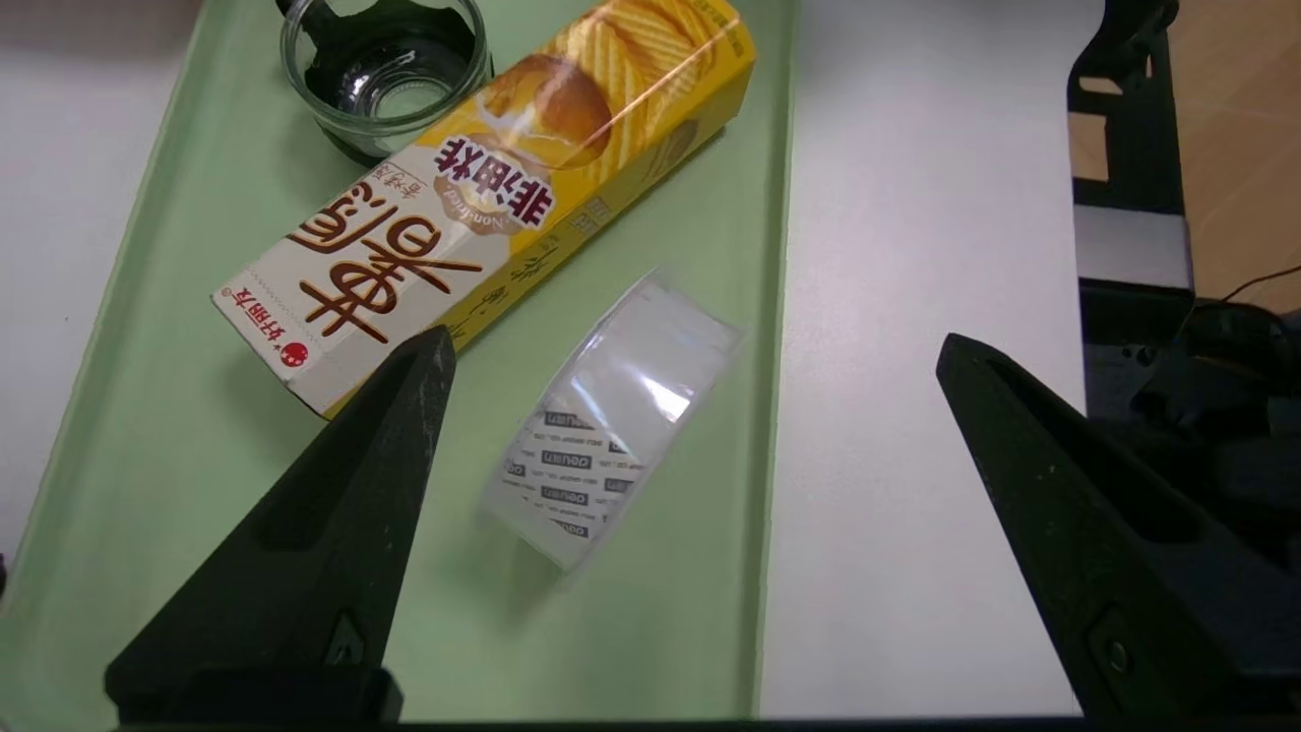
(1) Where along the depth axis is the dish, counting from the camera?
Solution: It's roughly 28.3 cm from the lens.
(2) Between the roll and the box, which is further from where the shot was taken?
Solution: The box is further away.
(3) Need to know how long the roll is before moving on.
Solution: 8.5 cm end to end.
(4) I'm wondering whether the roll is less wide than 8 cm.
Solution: Yes
